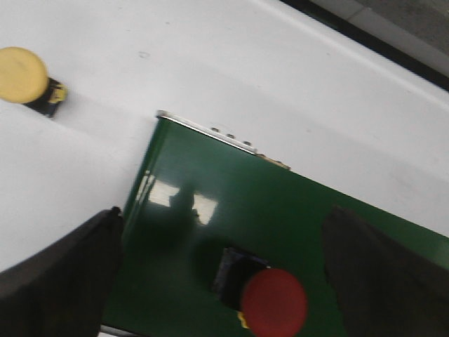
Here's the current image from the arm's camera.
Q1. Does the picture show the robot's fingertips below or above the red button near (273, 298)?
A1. above

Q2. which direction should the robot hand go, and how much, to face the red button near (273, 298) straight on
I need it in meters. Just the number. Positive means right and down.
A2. [0.024, 0.049]

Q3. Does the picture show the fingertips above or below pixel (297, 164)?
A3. below

